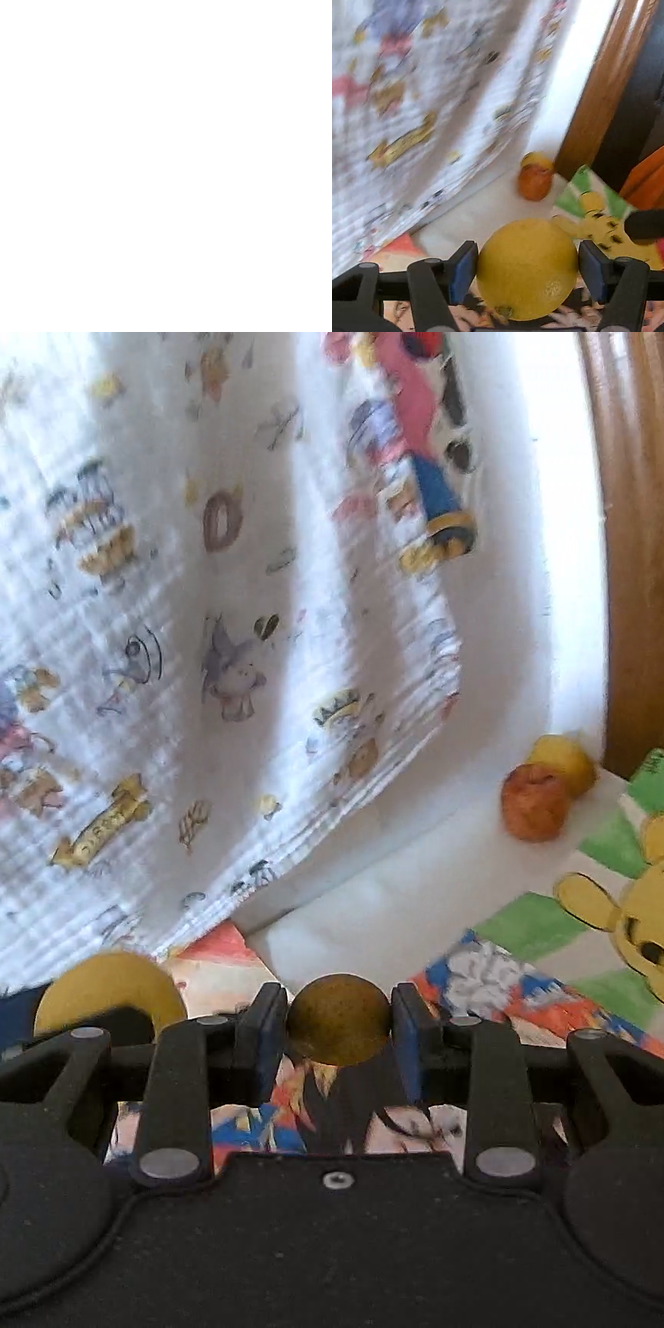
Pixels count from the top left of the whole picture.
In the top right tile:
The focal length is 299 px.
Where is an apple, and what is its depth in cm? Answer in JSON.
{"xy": [534, 180], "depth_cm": 51.1}
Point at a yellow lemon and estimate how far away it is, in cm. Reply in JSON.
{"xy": [528, 268], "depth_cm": 12.3}
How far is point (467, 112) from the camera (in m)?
0.317
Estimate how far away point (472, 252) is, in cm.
13.1
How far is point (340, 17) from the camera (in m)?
0.111
